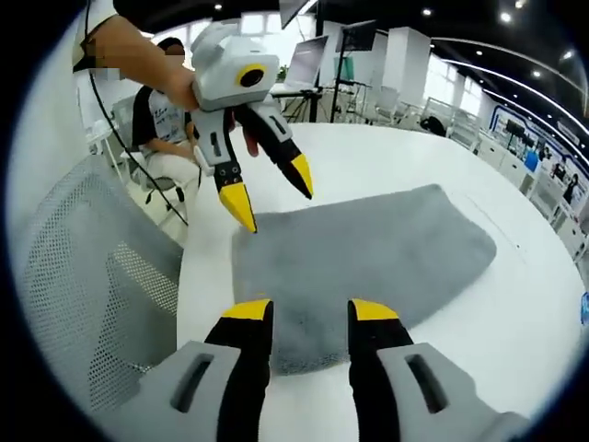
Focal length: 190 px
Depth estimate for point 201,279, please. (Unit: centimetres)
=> It's 19.0cm away.
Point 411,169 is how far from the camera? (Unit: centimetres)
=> 42.7cm, roughly.
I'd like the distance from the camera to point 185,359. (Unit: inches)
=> That's 1.8in.
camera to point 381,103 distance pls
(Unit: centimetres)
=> Around 288.1cm.
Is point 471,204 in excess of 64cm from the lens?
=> No.
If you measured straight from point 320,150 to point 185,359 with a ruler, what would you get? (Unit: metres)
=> 0.474m or so.
